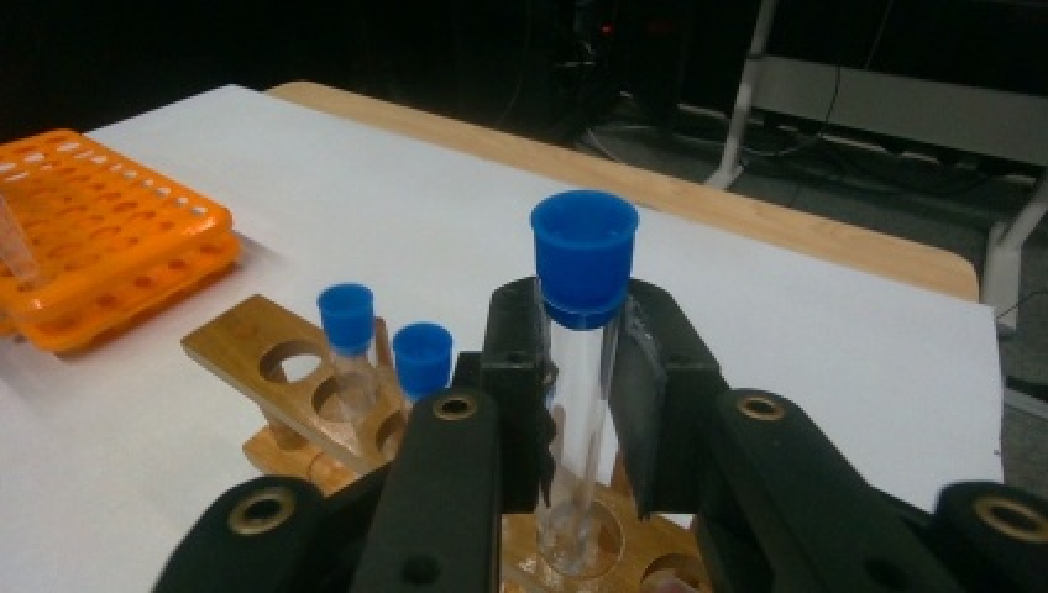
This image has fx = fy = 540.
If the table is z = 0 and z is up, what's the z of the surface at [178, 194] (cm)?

It's 4.8 cm up.

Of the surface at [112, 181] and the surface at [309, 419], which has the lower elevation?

The surface at [112, 181] is lower.

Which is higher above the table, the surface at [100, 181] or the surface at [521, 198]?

The surface at [100, 181] is higher.

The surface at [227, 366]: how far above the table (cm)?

It's 8.5 cm up.

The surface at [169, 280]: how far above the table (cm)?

Its height is 2.0 cm.

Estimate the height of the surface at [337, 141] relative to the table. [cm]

It's 0.0 cm up.

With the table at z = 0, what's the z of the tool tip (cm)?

The tips are 15.1 cm up.

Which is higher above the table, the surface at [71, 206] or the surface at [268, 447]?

It's the surface at [71, 206].

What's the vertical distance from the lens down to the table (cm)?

The camera is at 22.8 cm.

